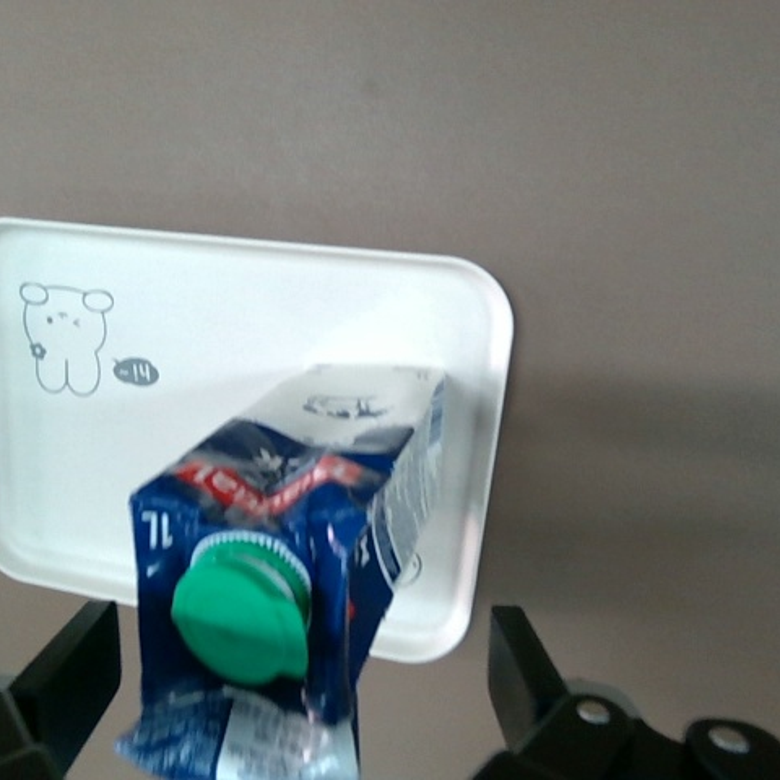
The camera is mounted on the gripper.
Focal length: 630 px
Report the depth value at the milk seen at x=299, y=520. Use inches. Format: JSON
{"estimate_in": 5.9}
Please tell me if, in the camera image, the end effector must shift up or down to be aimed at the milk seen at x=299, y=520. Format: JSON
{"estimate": "up"}
